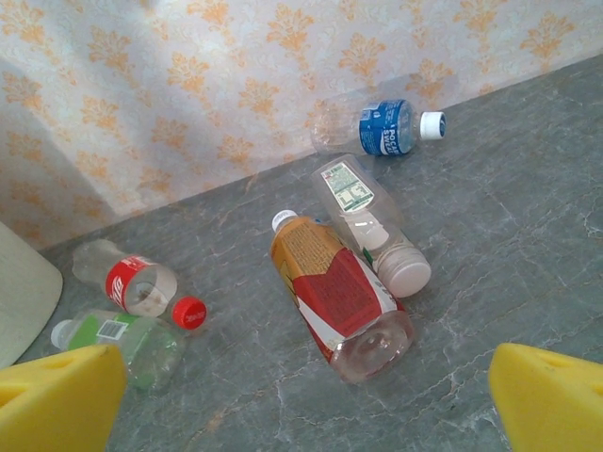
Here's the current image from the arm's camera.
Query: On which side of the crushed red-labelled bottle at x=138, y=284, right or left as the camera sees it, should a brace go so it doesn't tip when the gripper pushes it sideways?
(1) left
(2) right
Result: 1
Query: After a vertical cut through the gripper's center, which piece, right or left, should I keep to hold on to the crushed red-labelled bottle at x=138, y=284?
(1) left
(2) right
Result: 1
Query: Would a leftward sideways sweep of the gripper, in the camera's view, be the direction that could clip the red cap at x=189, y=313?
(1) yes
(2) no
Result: 1
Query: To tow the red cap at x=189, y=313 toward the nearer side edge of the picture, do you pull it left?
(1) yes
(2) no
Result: 1
